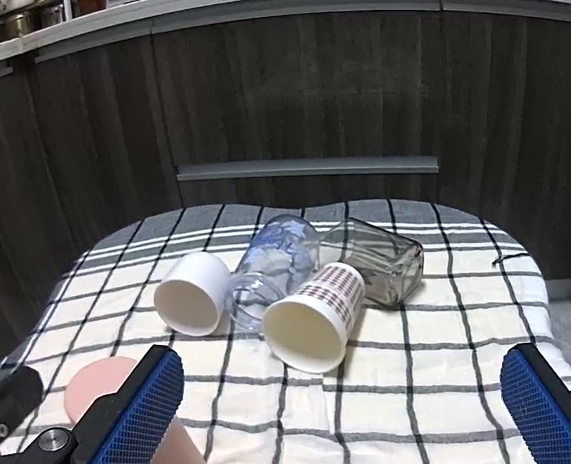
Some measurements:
1. depth of the cloth at [406, 451]
approximately 27.8 centimeters
2. please estimate depth for pixel [410, 361]
approximately 35.6 centimeters
3. distance from camera to pixel [546, 11]?
approximately 66.3 centimeters
